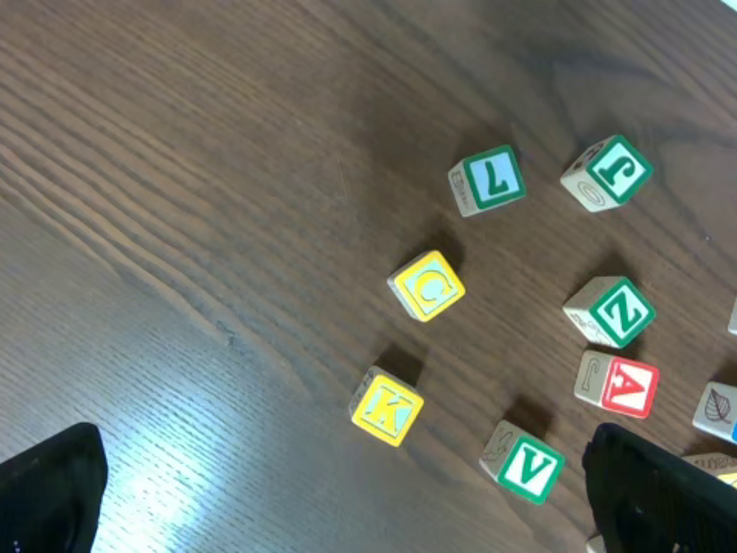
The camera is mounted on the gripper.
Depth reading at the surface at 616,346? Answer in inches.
around 11.3 inches

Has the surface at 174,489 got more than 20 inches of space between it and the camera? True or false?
false

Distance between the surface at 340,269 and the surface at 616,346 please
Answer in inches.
around 6.4 inches

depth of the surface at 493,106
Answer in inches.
around 12.2 inches

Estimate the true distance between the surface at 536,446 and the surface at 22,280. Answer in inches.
around 12.1 inches

